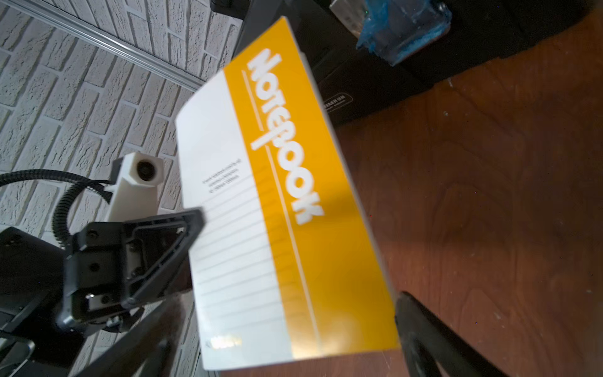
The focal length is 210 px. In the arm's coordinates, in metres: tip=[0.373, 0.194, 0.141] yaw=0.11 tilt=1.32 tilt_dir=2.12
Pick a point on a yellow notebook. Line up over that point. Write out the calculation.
Yellow notebook: at (294, 297)
Going straight down, the gripper lands at: (344, 310)
Offset right in the picture ≈ -0.025 m
Offset up in the picture ≈ 0.007 m
Picture right, in the arm's axes = (cos(yaw), sin(yaw)) = (cos(0.11), sin(0.11)) = (0.994, 0.110)
Picture up, in the arm's axes = (-sin(yaw), cos(yaw)) = (-0.110, 0.994)
Move = offset right × picture right + offset up × picture up = -0.025 × (0.994, 0.110) + 0.007 × (-0.110, 0.994) = (-0.026, 0.004) m
New position = tip + move = (0.373, 0.194) + (-0.026, 0.004) = (0.347, 0.198) m
Distance to move = √((-0.026)² + 0.004²) = 0.026 m
Lined up to begin with (within 0.02 m)? 0.026 ≥ 0.02, so no
